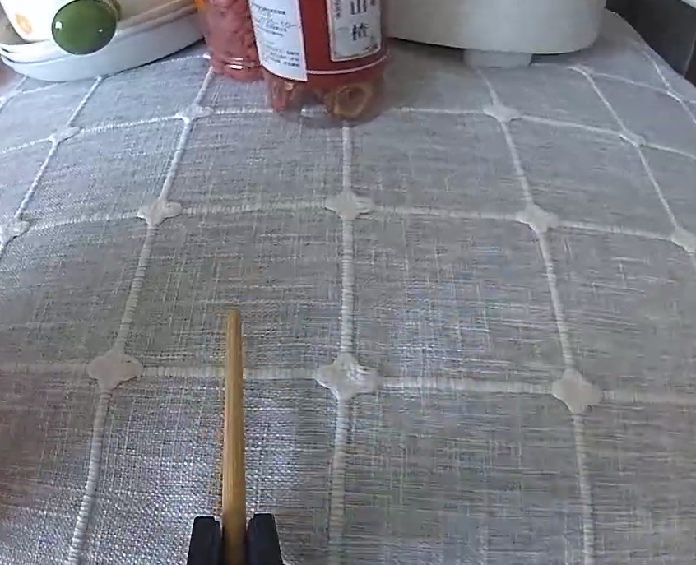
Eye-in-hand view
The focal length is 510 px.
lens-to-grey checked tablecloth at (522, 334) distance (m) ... 0.156
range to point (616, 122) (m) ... 0.234
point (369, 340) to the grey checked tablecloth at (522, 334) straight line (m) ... 0.050
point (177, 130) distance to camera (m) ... 0.223
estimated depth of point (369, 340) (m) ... 0.153
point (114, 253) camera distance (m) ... 0.176
